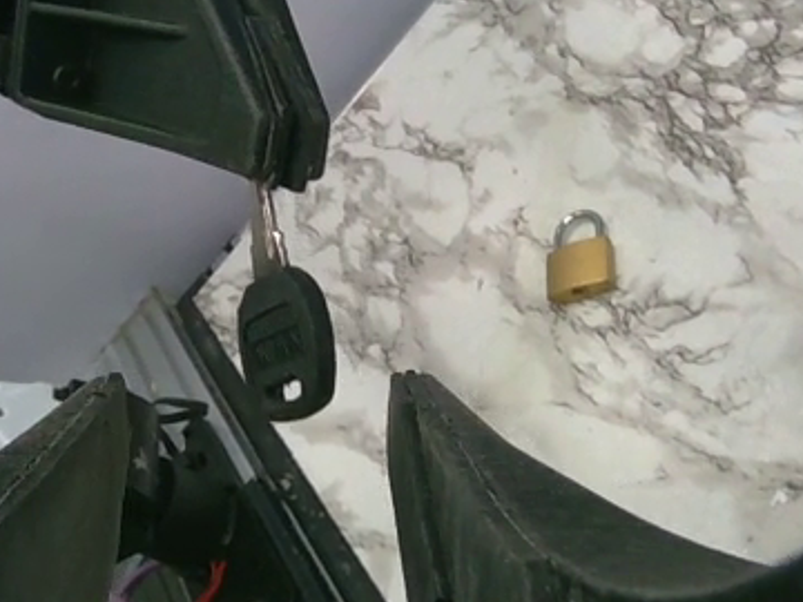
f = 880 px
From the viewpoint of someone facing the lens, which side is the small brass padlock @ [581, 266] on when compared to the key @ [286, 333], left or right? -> Left.
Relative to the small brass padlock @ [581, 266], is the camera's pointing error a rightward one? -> No.
